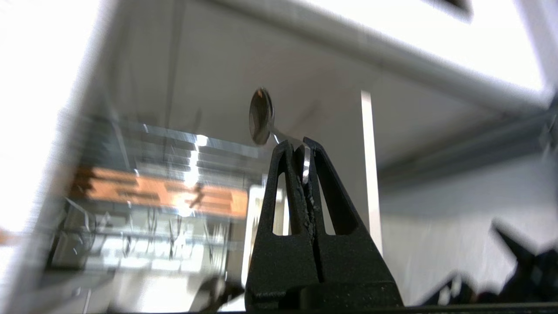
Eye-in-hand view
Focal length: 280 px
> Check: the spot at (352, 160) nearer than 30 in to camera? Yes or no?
Yes.
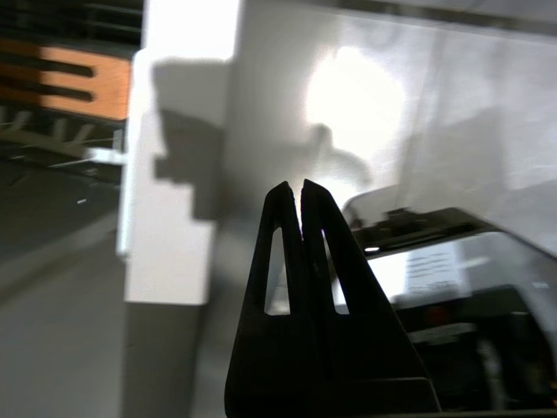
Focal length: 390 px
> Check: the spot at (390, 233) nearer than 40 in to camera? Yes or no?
Yes.
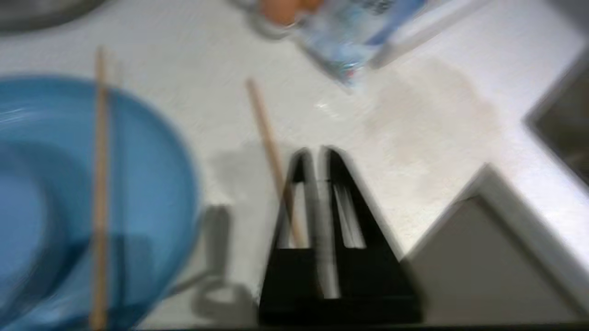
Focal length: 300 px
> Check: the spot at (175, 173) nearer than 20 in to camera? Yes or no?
Yes.
